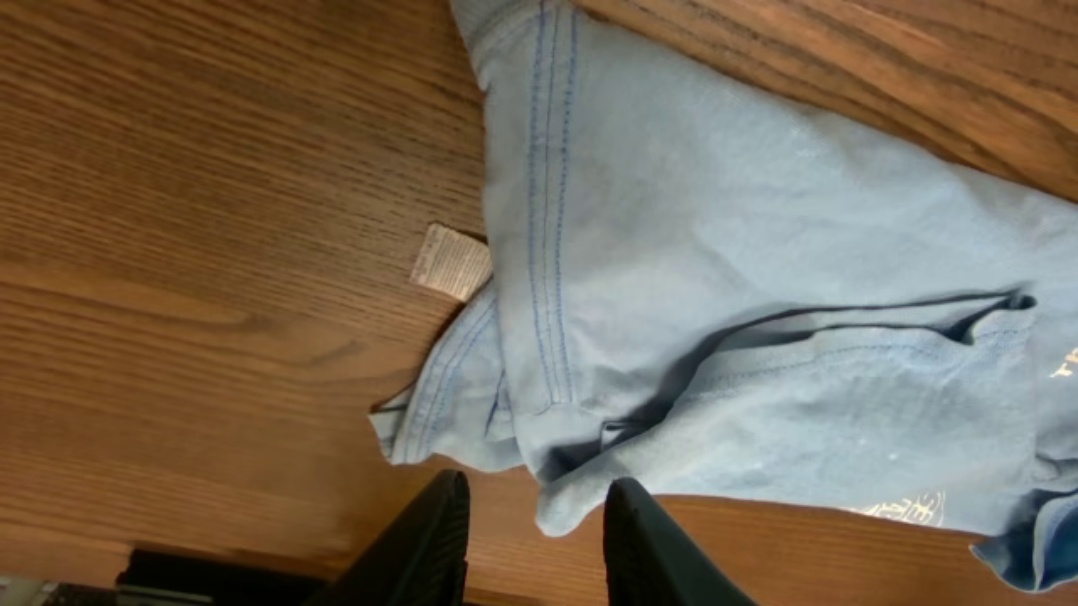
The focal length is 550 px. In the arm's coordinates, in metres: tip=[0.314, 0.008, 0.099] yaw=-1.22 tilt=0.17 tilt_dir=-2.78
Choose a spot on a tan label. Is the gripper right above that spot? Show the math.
Tan label: at (455, 268)
Going straight down, the gripper lands at: (539, 241)
Gap right in the image ~ -0.029 m
Gap up in the image ~ -0.022 m
Image right, in the arm's axes = (cos(yaw), sin(yaw)) = (cos(-1.22), sin(-1.22)) = (0.344, -0.939)
Image up, in the arm's axes = (-sin(yaw), cos(yaw)) = (0.939, 0.344)
Move = gap right * image right + gap up * image up = -0.029 * (0.344, -0.939) + (-0.022) * (0.939, 0.344) = (-0.031, 0.020) m
Goal = tip + move = (0.314, 0.008) + (-0.031, 0.020) = (0.283, 0.028) m
Distance to move = sqrt((-0.031)**2 + 0.020**2) = 0.037 m
Lined up (within 0.02 m)? 0.037 >= 0.02, so no
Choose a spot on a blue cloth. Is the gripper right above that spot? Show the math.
Blue cloth: at (768, 325)
Going straight down, the gripper lands at: (539, 241)
Gap right in the image ~ 0.080 m
Gap up in the image ~ -0.032 m
Image right, in the arm's axes = (cos(yaw), sin(yaw)) = (cos(-1.22), sin(-1.22)) = (0.344, -0.939)
Image up, in the arm's axes = (-sin(yaw), cos(yaw)) = (0.939, 0.344)
Move = gap right * image right + gap up * image up = 0.080 * (0.344, -0.939) + (-0.032) * (0.939, 0.344) = (-0.003, -0.086) m
Goal = tip + move = (0.314, 0.008) + (-0.003, -0.086) = (0.311, -0.078) m
Distance to move = sqrt((-0.003)**2 + (-0.086)**2) = 0.086 m
Lined up (within 0.02 m)? 0.086 >= 0.02, so no
